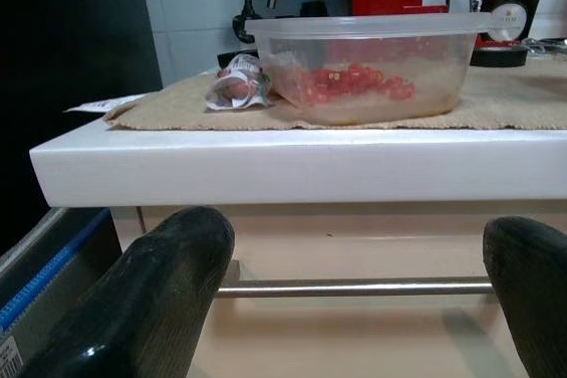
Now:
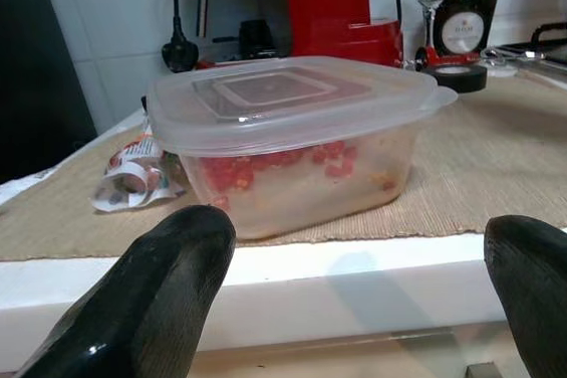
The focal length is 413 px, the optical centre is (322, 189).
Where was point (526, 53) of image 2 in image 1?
[565, 41]
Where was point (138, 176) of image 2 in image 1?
[245, 81]
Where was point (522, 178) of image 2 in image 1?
[554, 105]
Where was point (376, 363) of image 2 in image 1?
[423, 240]
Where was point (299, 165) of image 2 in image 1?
[381, 63]
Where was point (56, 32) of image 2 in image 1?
[140, 3]
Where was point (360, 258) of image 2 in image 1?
[423, 137]
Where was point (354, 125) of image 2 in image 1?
[428, 30]
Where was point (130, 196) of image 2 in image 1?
[233, 100]
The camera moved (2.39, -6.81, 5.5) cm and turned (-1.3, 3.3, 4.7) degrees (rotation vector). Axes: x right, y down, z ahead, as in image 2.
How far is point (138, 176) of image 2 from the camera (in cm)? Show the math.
Same point in image 1: (245, 81)
Lens distortion: small
Corrected for the turn = (245, 81) rotated by (1.3, -3.3, -4.7) degrees = (210, 77)
Shift in y = 77 - 176 = -99 px
Pixels from centre = 77 - 189 = -112 px
Depth = (focal length * move down - pixels from centre * move ahead) / shift = (413 * (-6.81) - (-112) * 5.5) / (-99) = (-2812.53 - (-616)) / (-99) = -2196.53 / (-99) = 22.2 cm
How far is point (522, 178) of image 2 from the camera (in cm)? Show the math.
Same point in image 1: (554, 105)
Lens distortion: small
Corrected for the turn = (554, 105) rotated by (1.3, -3.3, -4.7) degrees = (517, 80)
Shift in y = 80 - 178 = -98 px
Pixels from centre = 80 - 189 = -109 px
Depth = (focal length * move down - pixels from centre * move ahead) / shift = (413 * (-6.81) - (-109) * 5.5) / (-98) = (-2812.53 - (-599.5)) / (-98) = -2213.03 / (-98) = 22.6 cm
